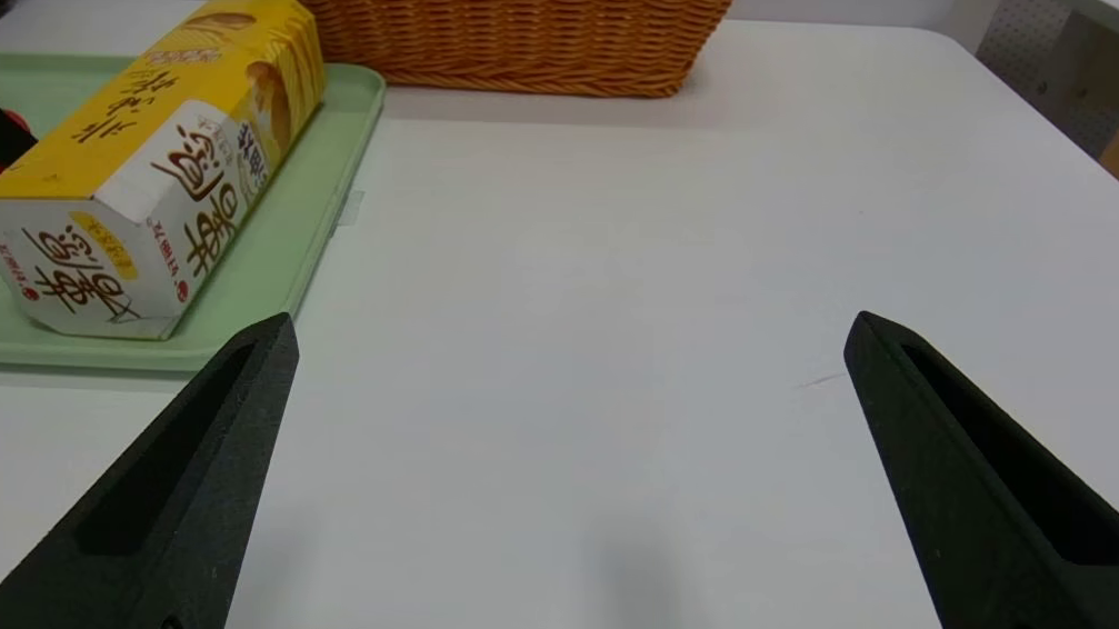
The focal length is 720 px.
Find the distance between the yellow carton and the camera. Roughly is fine. Answer in a sentence.
It's roughly 0.23 m from the lens.

How far back from the lens is the orange basket? Roughly is fine. Tell me briefly.
Close to 0.41 m.

How wide should I open the fingers to get around the yellow carton? Roughly is fine. Tell me briefly.
The yellow carton: about 0.07 m.

What is the direct line distance between the yellow carton seen at (108, 219) and the orange basket seen at (528, 27)? Roughly is fine. Tell me briefly.
Looks like 0.27 m.

